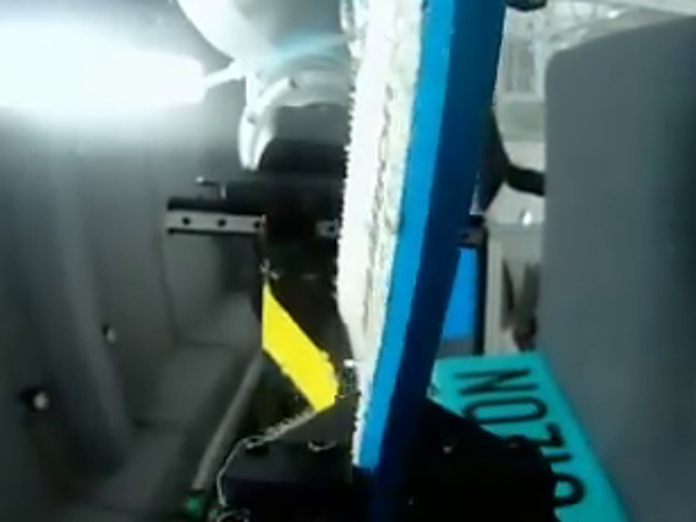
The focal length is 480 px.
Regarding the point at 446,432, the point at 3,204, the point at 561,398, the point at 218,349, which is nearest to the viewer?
the point at 446,432

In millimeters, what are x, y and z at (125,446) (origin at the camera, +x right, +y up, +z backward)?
(-1852, -1545, -3442)

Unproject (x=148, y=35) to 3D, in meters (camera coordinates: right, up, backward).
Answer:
(-1.625, 1.753, -3.254)

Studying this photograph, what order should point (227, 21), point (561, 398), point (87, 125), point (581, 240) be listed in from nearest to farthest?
point (227, 21) → point (581, 240) → point (561, 398) → point (87, 125)

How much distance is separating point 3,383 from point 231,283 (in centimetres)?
353.9

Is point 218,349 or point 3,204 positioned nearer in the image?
point 3,204

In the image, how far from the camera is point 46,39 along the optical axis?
1599mm

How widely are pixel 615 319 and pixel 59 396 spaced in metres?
3.36

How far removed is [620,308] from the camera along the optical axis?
1.243 feet

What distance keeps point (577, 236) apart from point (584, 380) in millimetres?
160

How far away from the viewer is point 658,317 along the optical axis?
30.8 centimetres

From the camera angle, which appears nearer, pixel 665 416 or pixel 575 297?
pixel 665 416

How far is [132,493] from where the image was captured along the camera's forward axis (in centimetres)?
296.4

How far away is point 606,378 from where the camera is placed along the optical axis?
404 mm

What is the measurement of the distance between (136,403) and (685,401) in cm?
413.2

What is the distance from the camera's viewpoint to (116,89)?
2.26 metres

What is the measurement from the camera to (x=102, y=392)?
3228 mm

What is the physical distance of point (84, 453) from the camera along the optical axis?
294.8cm

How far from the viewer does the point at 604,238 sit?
1.344ft

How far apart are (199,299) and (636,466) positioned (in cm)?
488.1

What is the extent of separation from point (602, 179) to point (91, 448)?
12.202ft

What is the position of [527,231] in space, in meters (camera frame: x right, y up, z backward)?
(0.507, 0.079, -1.284)

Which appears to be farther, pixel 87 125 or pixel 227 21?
pixel 87 125
